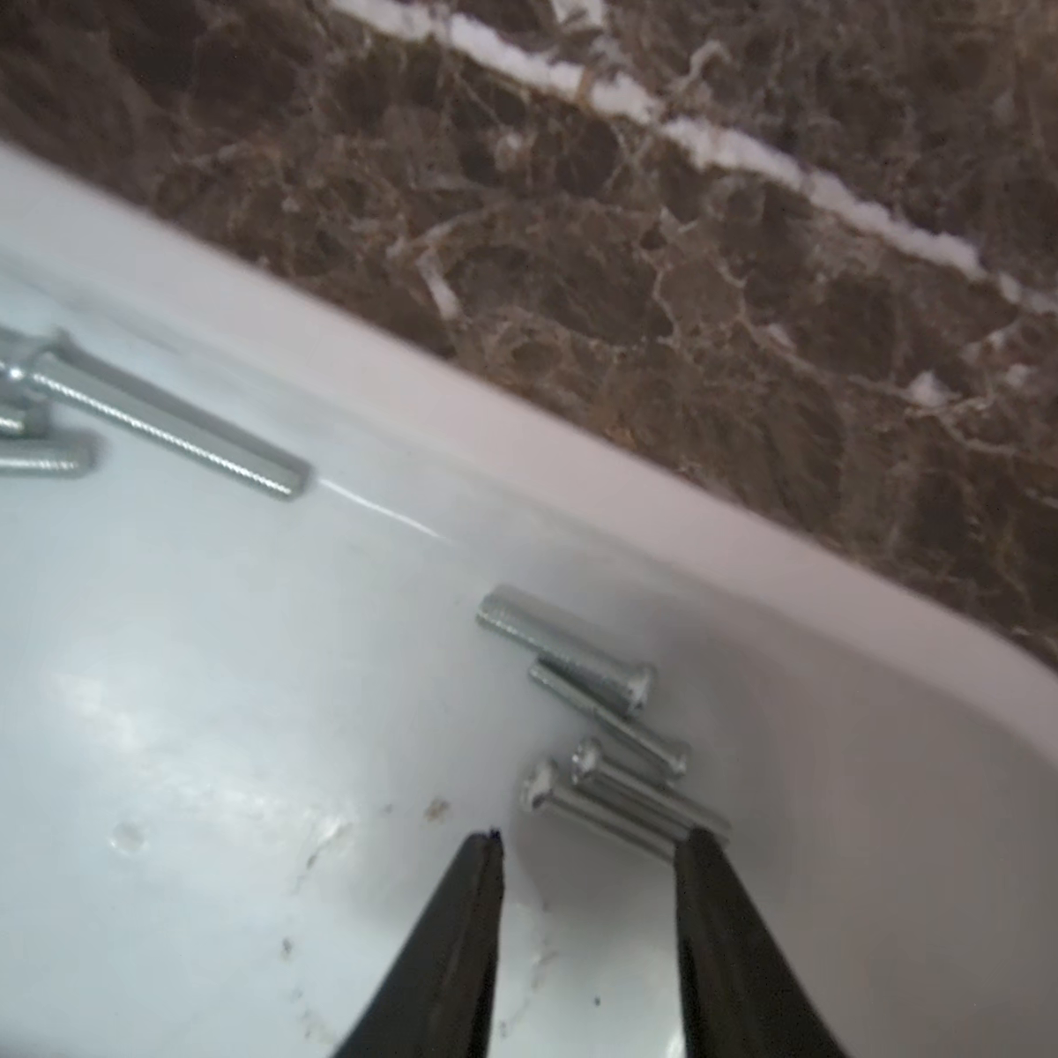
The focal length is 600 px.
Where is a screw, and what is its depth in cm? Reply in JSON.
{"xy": [666, 751], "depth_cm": 11.0}
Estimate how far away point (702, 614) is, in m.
0.110
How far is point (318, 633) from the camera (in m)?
0.102
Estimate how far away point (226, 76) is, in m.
0.099
